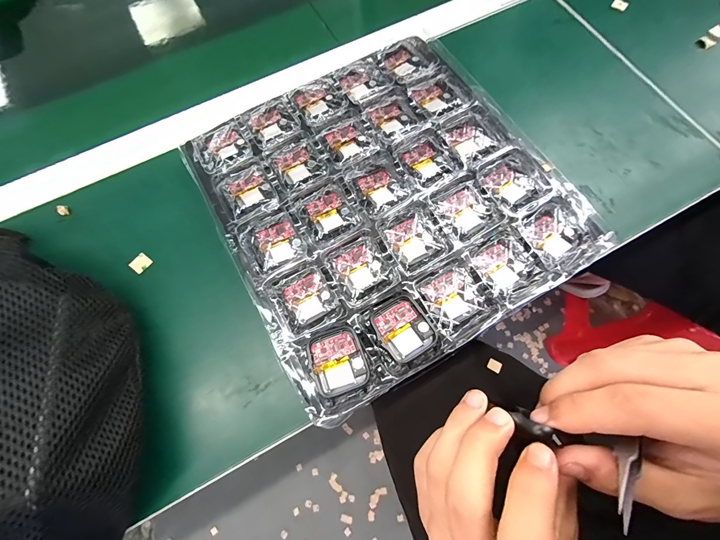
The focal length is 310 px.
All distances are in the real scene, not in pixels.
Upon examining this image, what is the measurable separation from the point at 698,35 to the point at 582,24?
0.133 metres

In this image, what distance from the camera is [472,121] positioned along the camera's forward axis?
0.932 feet

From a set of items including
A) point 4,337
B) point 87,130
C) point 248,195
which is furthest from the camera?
point 87,130

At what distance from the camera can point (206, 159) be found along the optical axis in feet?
0.927

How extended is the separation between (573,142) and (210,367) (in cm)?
41.0

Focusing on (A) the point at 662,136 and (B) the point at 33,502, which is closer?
(B) the point at 33,502

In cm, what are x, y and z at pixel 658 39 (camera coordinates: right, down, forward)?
(35.0, -27.1, 36.7)

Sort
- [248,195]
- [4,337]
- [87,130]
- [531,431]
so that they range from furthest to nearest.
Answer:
[87,130]
[248,195]
[4,337]
[531,431]

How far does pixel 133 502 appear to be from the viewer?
0.215m

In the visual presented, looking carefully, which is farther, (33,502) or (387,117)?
(387,117)

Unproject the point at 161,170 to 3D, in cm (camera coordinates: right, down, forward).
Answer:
(-20.7, -10.4, 32.4)

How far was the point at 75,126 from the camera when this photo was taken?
13.87 inches

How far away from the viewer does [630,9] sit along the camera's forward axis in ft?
1.226

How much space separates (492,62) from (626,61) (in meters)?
0.147

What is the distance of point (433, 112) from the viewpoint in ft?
0.947

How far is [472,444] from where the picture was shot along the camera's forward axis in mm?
153

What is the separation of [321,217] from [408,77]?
0.545 feet

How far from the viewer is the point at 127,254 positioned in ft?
0.952

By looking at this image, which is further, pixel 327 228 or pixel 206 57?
pixel 206 57

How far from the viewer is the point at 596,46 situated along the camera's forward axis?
35.7 cm

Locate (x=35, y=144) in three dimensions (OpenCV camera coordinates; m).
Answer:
(-0.353, -0.136, 0.339)

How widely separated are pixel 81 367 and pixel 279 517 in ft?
2.770

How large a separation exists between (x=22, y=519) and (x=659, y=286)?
78.8cm
